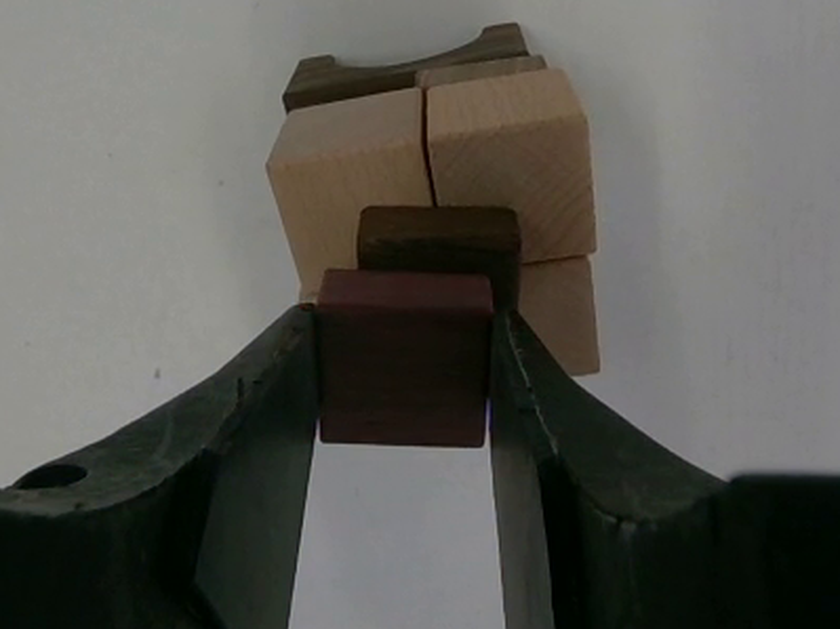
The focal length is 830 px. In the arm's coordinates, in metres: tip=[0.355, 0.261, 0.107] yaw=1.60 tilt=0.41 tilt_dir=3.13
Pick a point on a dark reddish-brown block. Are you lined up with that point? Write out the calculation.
Dark reddish-brown block: pixel (405, 339)
Spot straight below the gripper: (403, 323)
Gap right in the image ≈ 0.000 m
Gap up in the image ≈ 0.002 m
Image right, in the arm's axes = (cos(yaw), sin(yaw)) = (cos(1.60), sin(1.60)) = (-0.029, 1.000)
Image up, in the arm's axes = (-sin(yaw), cos(yaw)) = (-1.000, -0.029)
Move = gap right × image right + gap up × image up = 0.000 × (-0.029, 1.000) + 0.002 × (-1.000, -0.029) = (-0.002, 0.000) m
Target = tip + move = (0.355, 0.261) + (-0.002, 0.000) = (0.353, 0.261) m
Length of the move = √((-0.002)² + 0.000²) = 0.002 m
Lined up (within 0.02 m)? 0.002 < 0.02, so yes
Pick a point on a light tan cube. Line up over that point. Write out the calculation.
Light tan cube: pixel (348, 156)
Spot straight below the gripper: (403, 323)
Gap right in the image ≈ -0.011 m
Gap up in the image ≈ 0.023 m
Image right, in the arm's axes = (cos(yaw), sin(yaw)) = (cos(1.60), sin(1.60)) = (-0.029, 1.000)
Image up, in the arm's axes = (-sin(yaw), cos(yaw)) = (-1.000, -0.029)
Move = gap right × image right + gap up × image up = -0.011 × (-0.029, 1.000) + 0.023 × (-1.000, -0.029) = (-0.023, -0.012) m
Target = tip + move = (0.355, 0.261) + (-0.023, -0.012) = (0.332, 0.249) m
Length of the move = √((-0.023)² + (-0.012)²) = 0.026 m
Lined up already (within 0.02 m)? 0.026 ≥ 0.02, so no
